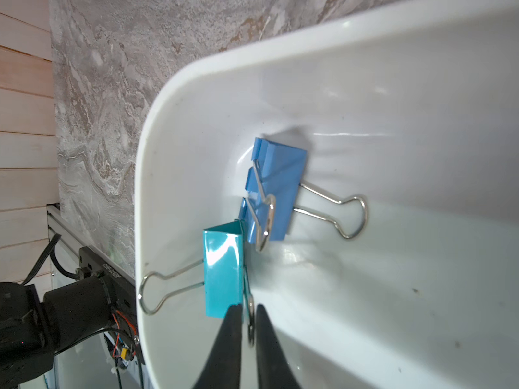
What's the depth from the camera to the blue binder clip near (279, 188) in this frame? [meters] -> 0.111 metres.
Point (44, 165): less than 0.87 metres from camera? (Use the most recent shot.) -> Yes.
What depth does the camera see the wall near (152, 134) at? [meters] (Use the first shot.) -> 0.098 metres.
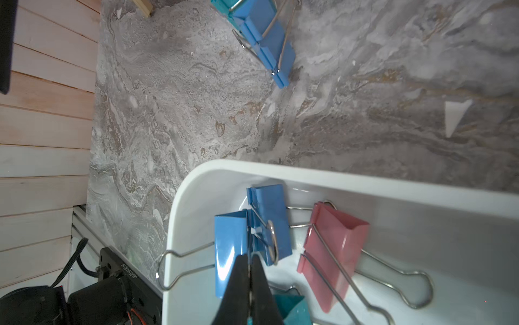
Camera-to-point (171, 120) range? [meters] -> 0.239 metres.
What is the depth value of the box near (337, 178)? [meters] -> 0.069 metres.
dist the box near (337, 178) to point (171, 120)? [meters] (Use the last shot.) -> 0.223 metres.
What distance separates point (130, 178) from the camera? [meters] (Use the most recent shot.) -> 0.298 metres.
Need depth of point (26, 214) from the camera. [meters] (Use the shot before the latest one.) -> 0.427 metres.
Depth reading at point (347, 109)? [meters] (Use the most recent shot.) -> 0.125 metres.
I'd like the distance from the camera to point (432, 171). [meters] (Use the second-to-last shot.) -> 0.094 metres.
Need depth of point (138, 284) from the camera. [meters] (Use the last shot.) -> 0.260 metres.
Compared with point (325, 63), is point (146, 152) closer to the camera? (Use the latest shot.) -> No.
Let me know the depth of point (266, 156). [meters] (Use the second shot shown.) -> 0.159 metres.
